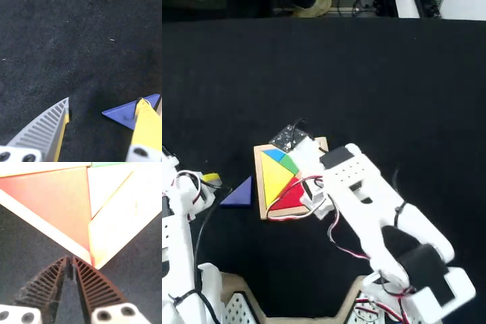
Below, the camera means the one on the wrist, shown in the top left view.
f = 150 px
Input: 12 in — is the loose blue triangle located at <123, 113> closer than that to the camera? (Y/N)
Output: Y.
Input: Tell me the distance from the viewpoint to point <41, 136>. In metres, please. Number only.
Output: 0.086
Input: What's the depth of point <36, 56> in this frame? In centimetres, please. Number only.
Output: 15.9
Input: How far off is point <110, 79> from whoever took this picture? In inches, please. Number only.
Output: 6.6
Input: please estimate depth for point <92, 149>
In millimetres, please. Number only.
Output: 170
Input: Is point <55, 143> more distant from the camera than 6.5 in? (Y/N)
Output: N.
